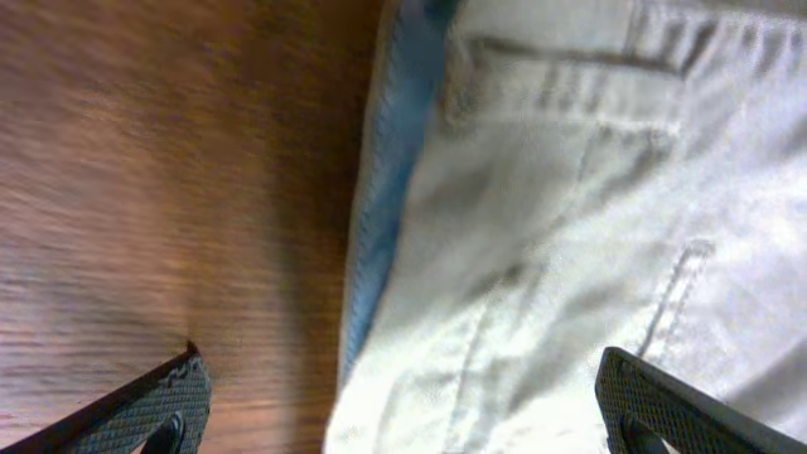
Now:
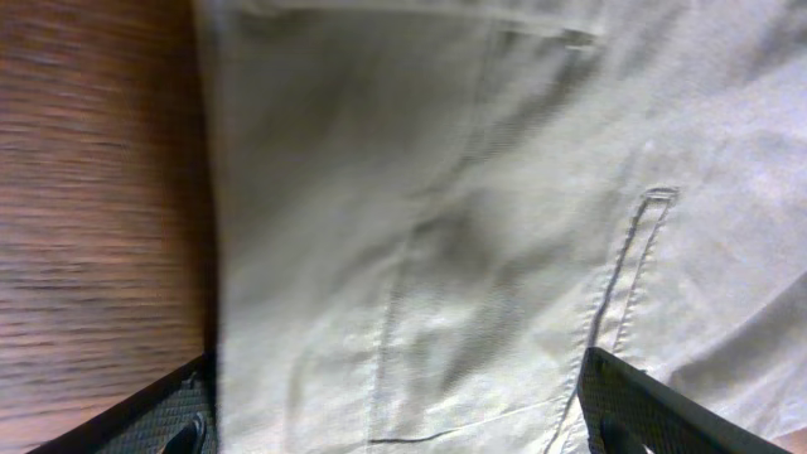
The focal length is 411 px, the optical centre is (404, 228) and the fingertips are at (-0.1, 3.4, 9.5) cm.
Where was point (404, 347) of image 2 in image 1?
[481, 371]
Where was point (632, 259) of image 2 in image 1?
[672, 301]
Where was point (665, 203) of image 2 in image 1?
[702, 253]
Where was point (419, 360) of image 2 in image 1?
[491, 383]
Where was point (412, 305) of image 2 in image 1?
[492, 335]
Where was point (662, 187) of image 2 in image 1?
[701, 238]
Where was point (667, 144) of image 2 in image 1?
[708, 204]
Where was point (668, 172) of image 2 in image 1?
[707, 226]
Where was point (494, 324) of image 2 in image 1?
[555, 355]
